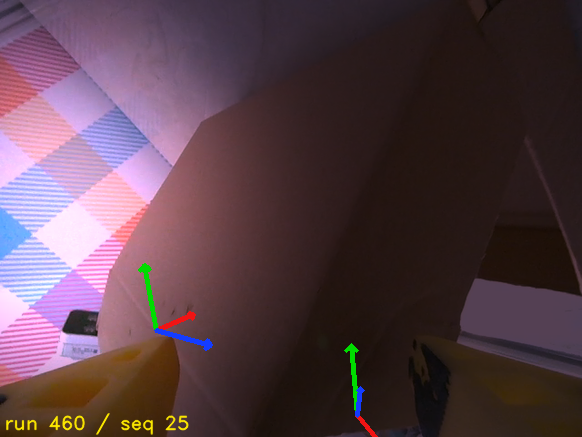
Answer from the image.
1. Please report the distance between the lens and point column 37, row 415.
5.9 centimeters
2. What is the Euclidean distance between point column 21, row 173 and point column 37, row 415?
69.6 centimeters
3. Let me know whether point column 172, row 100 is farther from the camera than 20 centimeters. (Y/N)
Y
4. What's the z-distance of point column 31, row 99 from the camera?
61.9 centimeters
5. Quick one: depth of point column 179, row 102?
46.3 centimeters
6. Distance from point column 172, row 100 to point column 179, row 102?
1.7 centimeters
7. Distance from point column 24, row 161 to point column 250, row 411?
69.9 centimeters
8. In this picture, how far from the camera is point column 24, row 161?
61.0 centimeters
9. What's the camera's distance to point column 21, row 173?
60.7 centimeters
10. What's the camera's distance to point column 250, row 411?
9.1 centimeters
